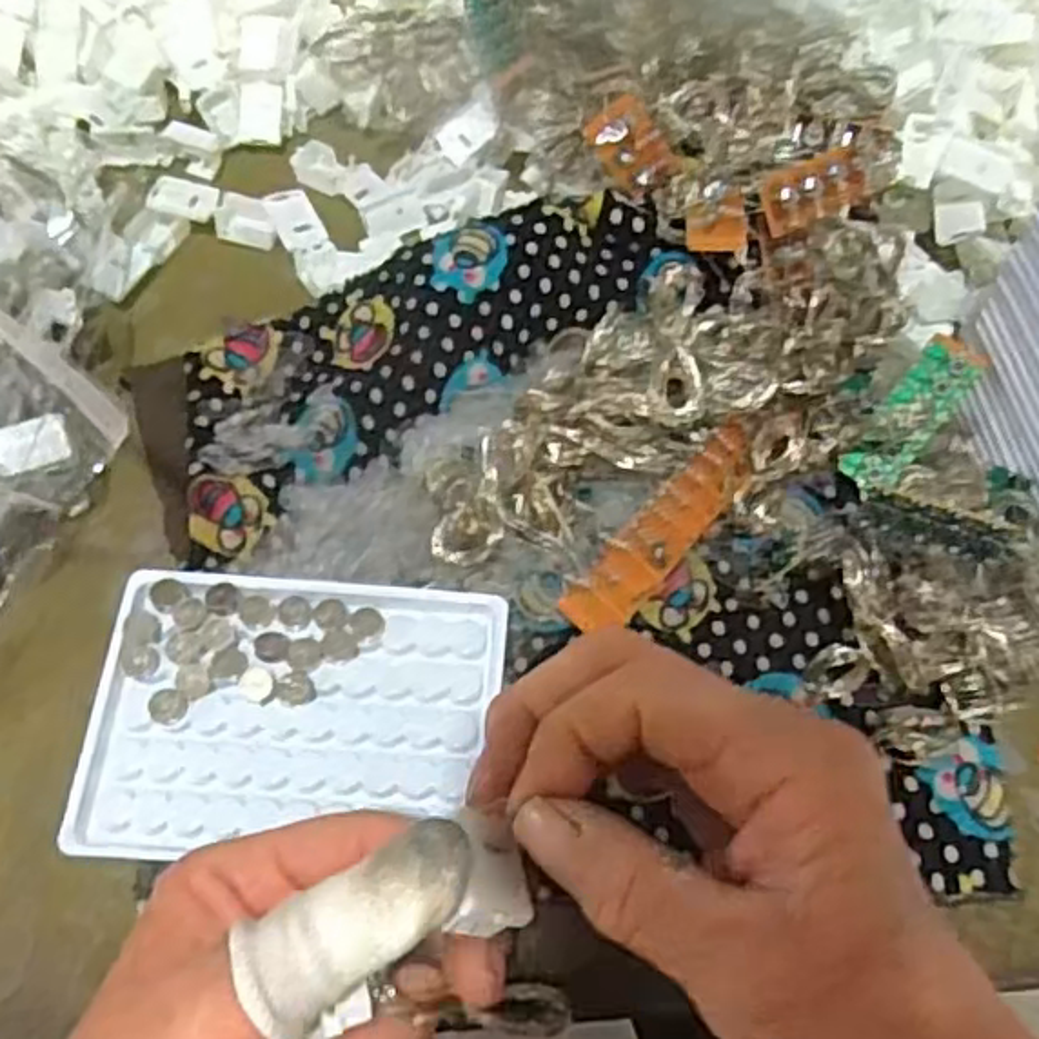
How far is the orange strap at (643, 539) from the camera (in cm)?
35.9
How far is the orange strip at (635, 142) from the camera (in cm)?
39.2
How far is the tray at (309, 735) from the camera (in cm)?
32.9
